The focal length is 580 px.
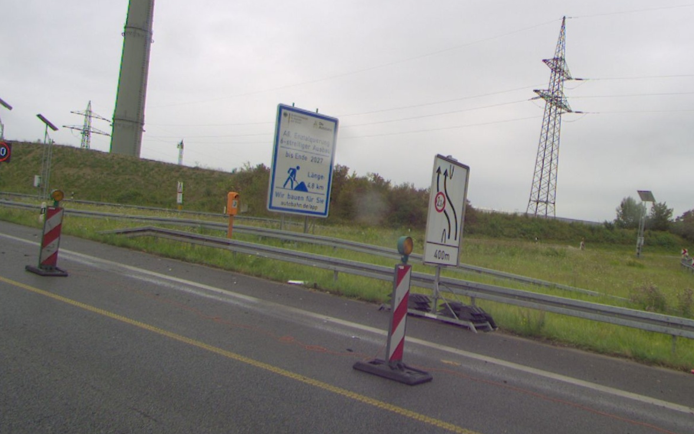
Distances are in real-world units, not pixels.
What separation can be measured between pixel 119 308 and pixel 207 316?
1.17 metres

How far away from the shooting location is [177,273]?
14.1 m

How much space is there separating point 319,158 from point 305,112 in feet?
6.35

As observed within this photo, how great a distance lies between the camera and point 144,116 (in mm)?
84986

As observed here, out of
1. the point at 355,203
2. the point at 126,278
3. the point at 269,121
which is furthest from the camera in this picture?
the point at 355,203

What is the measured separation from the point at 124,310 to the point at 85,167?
64.6m

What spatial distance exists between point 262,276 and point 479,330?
22.9 feet

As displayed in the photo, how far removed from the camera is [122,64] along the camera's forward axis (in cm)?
8383

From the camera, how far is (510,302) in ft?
37.0

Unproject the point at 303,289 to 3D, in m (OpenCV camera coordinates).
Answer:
(-0.98, 1.63, 13.83)

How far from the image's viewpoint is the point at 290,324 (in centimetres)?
886

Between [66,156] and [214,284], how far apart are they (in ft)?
211

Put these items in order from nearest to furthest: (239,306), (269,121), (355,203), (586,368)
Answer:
(586,368), (239,306), (269,121), (355,203)

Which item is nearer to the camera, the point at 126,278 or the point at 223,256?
the point at 126,278

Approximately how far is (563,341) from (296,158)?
54.2 feet

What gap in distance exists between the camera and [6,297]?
336 inches

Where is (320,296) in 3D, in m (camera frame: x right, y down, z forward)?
(-0.55, 1.66, 12.82)

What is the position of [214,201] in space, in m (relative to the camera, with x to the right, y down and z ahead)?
(-13.56, -1.56, 63.42)

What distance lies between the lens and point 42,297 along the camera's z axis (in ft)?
28.9

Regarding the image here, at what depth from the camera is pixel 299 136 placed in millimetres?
24705

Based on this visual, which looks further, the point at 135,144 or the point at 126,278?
the point at 135,144

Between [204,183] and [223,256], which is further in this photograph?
[204,183]

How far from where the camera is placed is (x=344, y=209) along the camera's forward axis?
64011 mm
